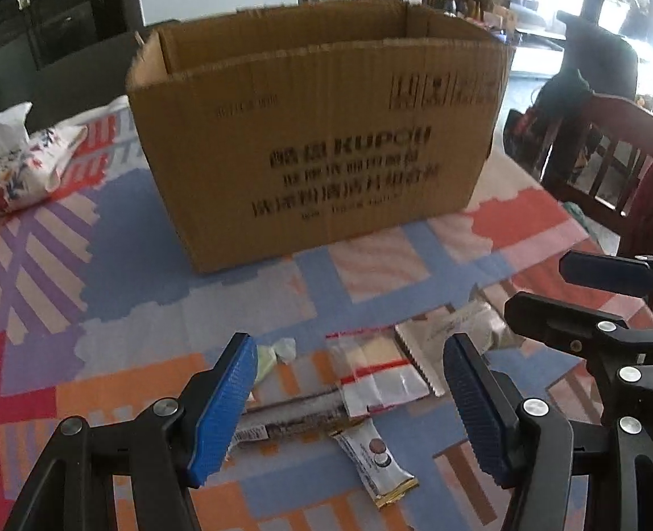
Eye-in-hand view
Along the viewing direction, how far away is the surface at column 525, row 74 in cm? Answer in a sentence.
It's about 212.6cm away.
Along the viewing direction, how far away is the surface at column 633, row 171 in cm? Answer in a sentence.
It's about 38.7cm away.
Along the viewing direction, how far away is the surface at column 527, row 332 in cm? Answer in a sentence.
It's about 12.3cm away.
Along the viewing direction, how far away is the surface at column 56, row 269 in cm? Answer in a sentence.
It's about 25.8cm away.
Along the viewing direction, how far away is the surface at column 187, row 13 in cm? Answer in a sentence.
It's about 96.3cm away.
